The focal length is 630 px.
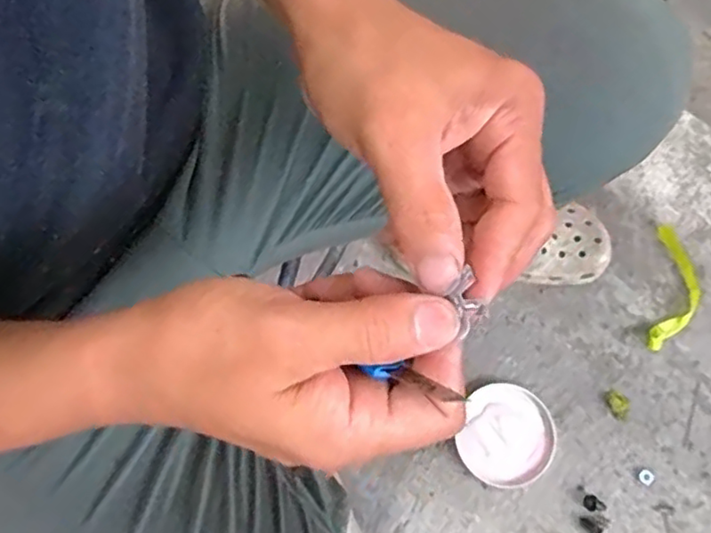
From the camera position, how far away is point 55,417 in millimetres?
225

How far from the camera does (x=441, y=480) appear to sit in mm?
687

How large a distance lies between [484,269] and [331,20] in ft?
0.339

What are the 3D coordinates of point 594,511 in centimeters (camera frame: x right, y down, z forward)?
(25.3, 25.7, 67.3)

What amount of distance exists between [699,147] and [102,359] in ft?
2.636

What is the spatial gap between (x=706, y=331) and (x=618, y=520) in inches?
9.34

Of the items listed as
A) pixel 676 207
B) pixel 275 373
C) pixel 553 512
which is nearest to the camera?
pixel 275 373

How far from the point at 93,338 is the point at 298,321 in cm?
7.7

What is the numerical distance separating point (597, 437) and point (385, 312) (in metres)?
0.578

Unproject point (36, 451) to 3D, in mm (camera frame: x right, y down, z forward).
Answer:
(-154, 89, 310)

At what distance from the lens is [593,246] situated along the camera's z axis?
0.711 metres

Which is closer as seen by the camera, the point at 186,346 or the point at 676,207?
the point at 186,346

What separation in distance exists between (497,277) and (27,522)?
0.237 meters

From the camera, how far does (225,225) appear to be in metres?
0.373

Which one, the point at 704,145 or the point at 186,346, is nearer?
the point at 186,346

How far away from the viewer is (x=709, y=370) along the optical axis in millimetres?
712

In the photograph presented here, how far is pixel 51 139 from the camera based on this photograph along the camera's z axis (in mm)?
271

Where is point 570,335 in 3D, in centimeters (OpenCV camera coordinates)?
(25.2, 8.1, 73.5)

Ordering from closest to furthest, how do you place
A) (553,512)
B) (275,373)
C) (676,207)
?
(275,373) → (553,512) → (676,207)

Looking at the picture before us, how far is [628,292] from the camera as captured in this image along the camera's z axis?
2.433 ft

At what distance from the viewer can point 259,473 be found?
35.1 centimetres

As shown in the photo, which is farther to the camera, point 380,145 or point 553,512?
point 553,512

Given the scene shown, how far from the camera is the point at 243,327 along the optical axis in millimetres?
203
